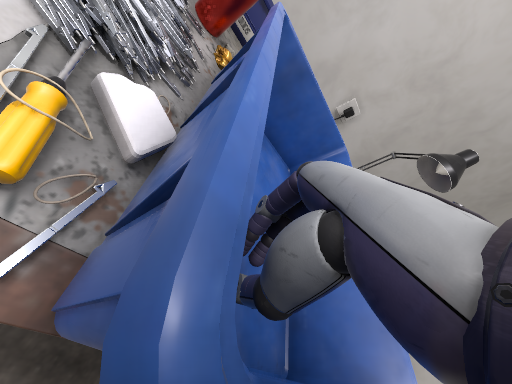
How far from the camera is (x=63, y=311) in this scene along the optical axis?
10.7cm

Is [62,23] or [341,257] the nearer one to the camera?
[341,257]

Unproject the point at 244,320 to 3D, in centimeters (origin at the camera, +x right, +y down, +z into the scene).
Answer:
(-1.3, 14.0, 22.8)

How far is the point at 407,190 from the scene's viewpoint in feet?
0.232

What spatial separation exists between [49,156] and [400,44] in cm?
103.8

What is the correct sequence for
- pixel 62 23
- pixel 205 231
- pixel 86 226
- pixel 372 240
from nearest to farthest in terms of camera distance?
1. pixel 205 231
2. pixel 372 240
3. pixel 86 226
4. pixel 62 23

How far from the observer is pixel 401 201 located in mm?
64

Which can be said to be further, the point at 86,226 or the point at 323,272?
the point at 86,226

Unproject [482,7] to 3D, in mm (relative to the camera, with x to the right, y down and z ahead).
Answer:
(720, -586, 666)

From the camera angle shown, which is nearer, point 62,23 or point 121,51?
point 62,23

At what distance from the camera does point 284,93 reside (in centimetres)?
38.7

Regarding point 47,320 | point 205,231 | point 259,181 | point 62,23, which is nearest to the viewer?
point 205,231

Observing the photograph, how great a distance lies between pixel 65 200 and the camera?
0.135m

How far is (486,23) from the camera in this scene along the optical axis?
690mm

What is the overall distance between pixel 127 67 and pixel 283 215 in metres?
0.210

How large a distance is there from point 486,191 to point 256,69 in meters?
1.666

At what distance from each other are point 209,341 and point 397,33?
3.424 feet

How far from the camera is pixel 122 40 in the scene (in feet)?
0.618

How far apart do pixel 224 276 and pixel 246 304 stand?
0.335 feet

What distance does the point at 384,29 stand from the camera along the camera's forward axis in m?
0.734

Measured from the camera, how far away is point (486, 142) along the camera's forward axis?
3.182 ft

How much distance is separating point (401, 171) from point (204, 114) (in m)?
1.266

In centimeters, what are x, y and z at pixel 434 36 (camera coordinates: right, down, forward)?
(62.2, -54.2, 73.0)
